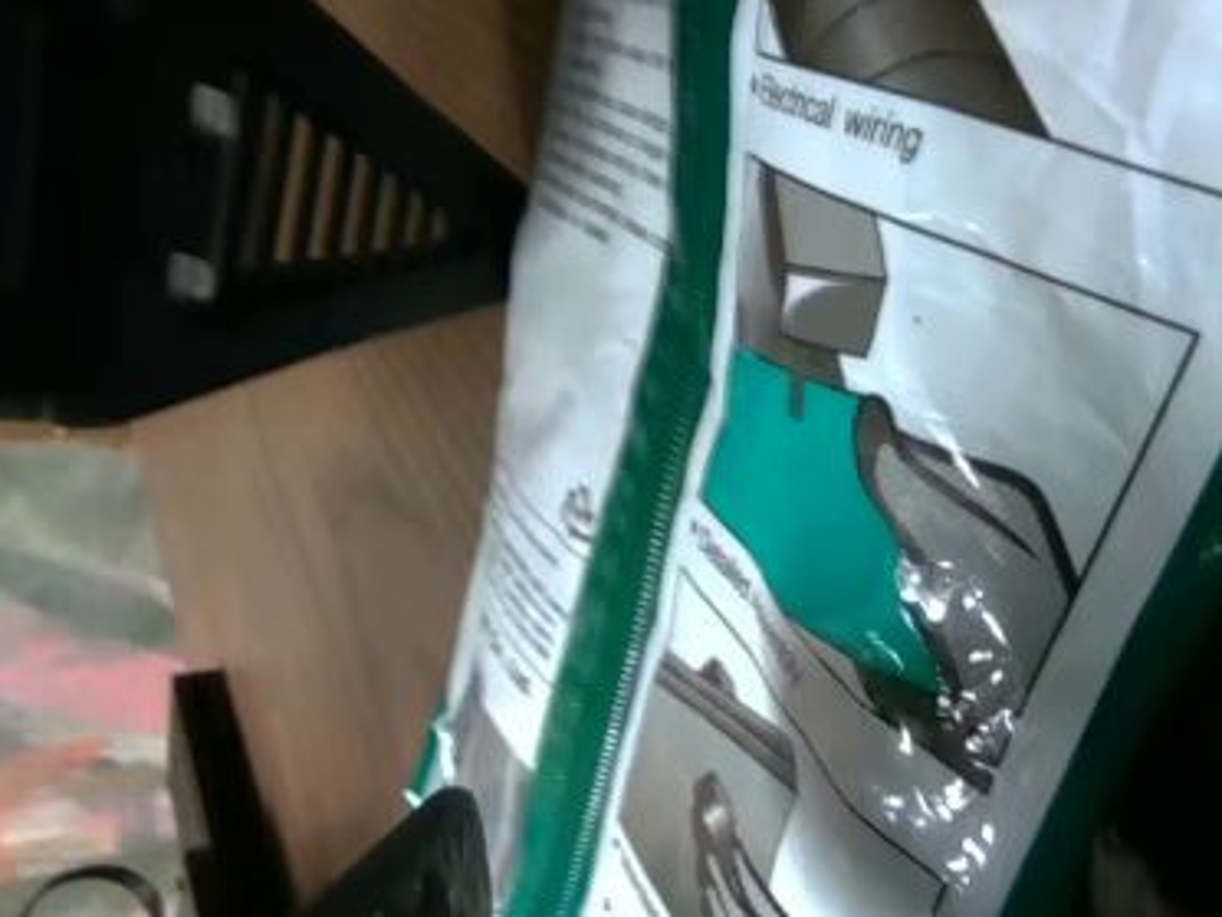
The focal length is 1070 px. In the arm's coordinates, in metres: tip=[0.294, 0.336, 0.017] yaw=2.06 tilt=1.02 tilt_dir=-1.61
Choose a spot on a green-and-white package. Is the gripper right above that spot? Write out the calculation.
Green-and-white package: pixel (1003, 159)
Spot straight below the gripper: (872, 838)
Offset right in the picture ≈ 0.018 m
Offset up in the picture ≈ 0.062 m
Picture right, in the arm's axes = (cos(yaw), sin(yaw)) = (cos(2.06), sin(2.06)) = (-0.470, 0.883)
Picture up, in the arm's axes = (-sin(yaw), cos(yaw)) = (-0.883, -0.470)
Move = offset right * picture right + offset up * picture up = 0.018 * (-0.470, 0.883) + 0.062 * (-0.883, -0.470) = (-0.063, -0.013) m
New position = tip + move = (0.294, 0.336) + (-0.063, -0.013) = (0.231, 0.323) m
Distance to move = sqrt((-0.063)^2 + (-0.013)^2) = 0.064 m
Lined up (within 0.02 m)? 0.064 >= 0.02, so no
